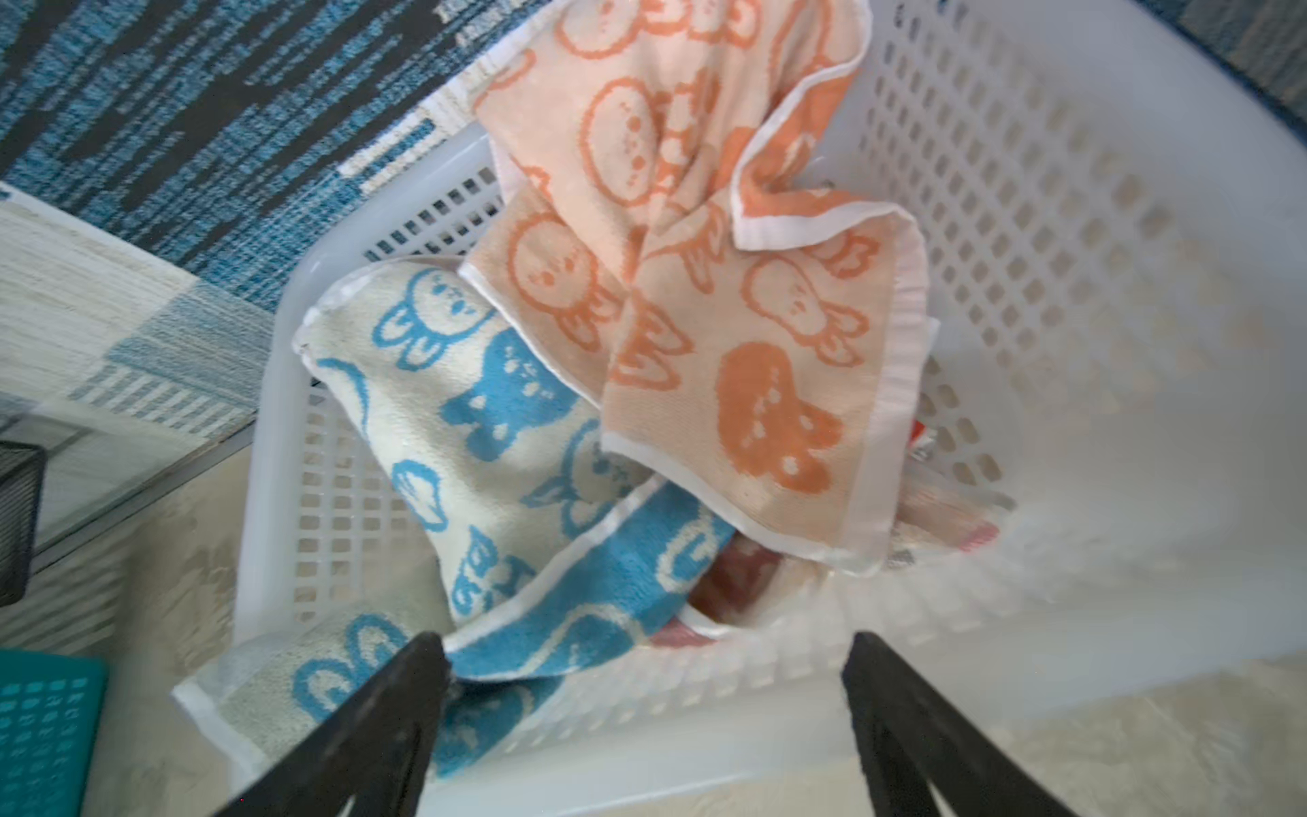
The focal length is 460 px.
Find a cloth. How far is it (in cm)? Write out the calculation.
Pixel: (719, 299)
Edge pixels: (478, 286), (926, 286)
Span in pixels = 926 - 478 = 448 px
True span ≈ 20.3 cm
Depth = focal length * true span / span in pixels = 460 * 20.3 / 448 = 20.8 cm
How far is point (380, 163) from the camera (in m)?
0.30
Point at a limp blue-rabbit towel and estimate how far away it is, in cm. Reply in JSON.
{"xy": [574, 542], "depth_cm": 16.9}
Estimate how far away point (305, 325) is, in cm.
23.6
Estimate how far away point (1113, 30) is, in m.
0.13
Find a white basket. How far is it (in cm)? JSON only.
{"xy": [1096, 177], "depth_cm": 13.5}
